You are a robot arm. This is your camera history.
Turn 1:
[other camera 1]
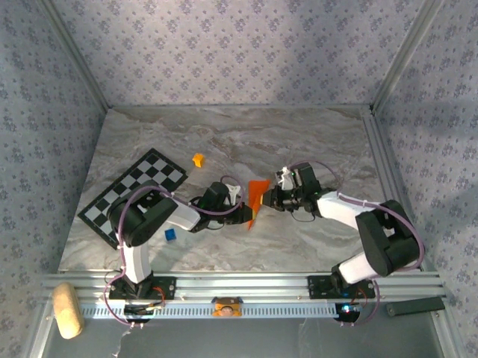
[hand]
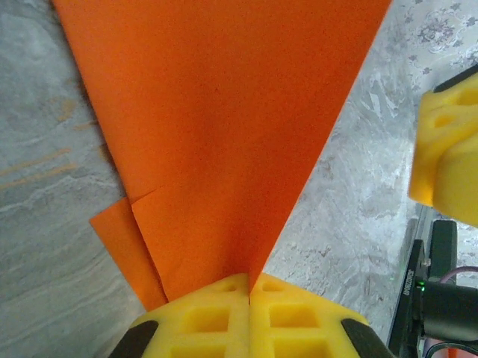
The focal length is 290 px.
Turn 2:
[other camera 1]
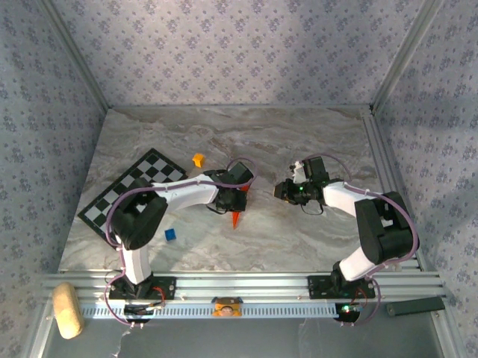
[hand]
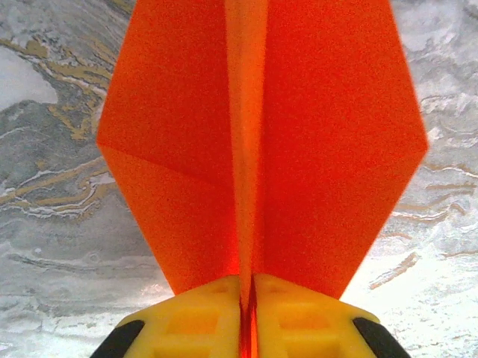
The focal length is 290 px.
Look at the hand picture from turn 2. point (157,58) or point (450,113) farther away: Point (450,113).
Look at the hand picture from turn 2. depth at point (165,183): 8.5 cm.
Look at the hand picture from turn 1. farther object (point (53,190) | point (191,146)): Point (191,146).
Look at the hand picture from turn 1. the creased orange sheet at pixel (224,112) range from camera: 8.7 cm.
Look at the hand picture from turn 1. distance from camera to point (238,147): 9.0 cm.
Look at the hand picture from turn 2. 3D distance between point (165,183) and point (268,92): 3.9 cm.
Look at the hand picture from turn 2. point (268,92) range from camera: 8.3 cm.
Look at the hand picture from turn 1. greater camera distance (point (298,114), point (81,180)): Point (298,114).
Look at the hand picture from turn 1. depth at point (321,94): 9.2 cm.
